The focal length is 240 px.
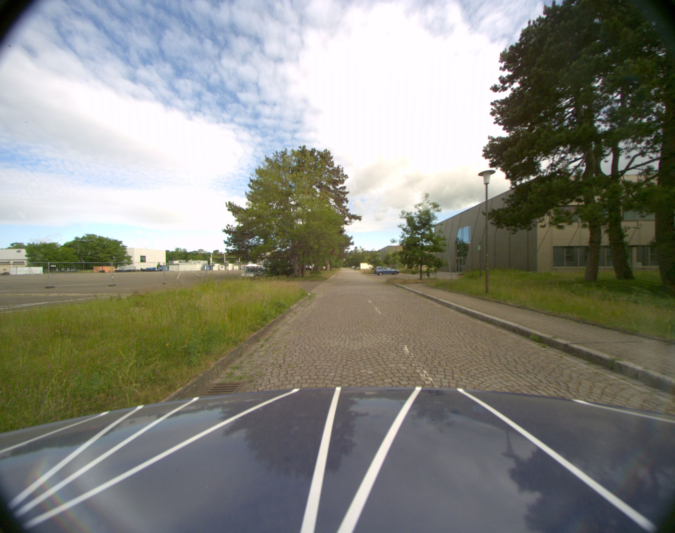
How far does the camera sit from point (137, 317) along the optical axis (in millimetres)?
5219

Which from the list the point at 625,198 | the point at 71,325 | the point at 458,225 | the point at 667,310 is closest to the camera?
the point at 71,325

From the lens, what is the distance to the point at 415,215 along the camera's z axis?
2161 cm

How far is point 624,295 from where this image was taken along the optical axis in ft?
32.9

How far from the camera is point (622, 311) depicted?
22.5 ft

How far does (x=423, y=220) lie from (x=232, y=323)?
62.3ft

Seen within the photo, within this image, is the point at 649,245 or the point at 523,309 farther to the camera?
the point at 649,245

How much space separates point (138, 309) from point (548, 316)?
11.8 metres

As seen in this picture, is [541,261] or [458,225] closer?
[541,261]

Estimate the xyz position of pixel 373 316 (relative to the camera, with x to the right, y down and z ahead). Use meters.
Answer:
(1.11, 1.54, 7.64)

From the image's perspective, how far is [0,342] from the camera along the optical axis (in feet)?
13.6

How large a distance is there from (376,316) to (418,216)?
15840 millimetres

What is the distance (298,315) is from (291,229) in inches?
774

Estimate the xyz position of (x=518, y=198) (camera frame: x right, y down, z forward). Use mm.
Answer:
(9979, -3902, 13197)

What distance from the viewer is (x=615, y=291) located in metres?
10.9

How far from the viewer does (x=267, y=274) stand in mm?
27136

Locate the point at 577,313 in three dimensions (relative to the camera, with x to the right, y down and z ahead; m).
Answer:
(6.61, 1.22, 6.56)

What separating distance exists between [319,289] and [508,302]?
1196cm

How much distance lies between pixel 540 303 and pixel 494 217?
841cm

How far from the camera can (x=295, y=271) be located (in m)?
27.2

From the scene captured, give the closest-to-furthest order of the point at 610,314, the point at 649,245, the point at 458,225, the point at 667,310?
the point at 610,314 → the point at 667,310 → the point at 649,245 → the point at 458,225

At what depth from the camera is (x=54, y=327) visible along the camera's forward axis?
4.94 meters

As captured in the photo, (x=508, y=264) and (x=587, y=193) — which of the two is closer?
(x=587, y=193)
